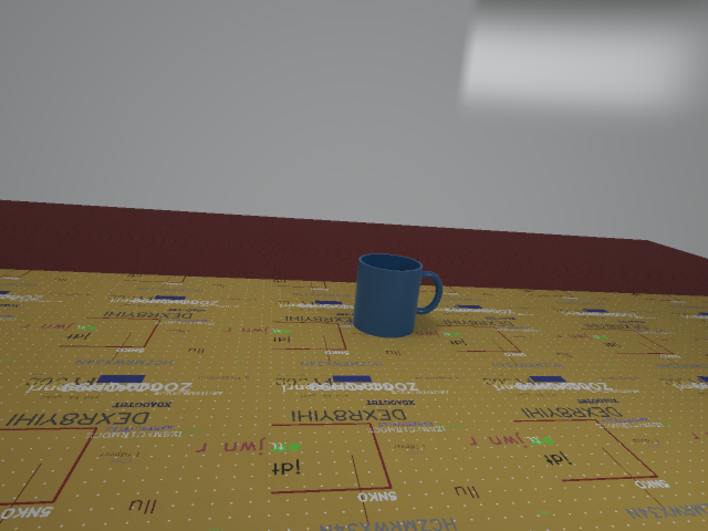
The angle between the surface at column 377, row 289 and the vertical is 0°.
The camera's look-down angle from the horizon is 16°.
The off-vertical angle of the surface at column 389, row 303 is 0°.
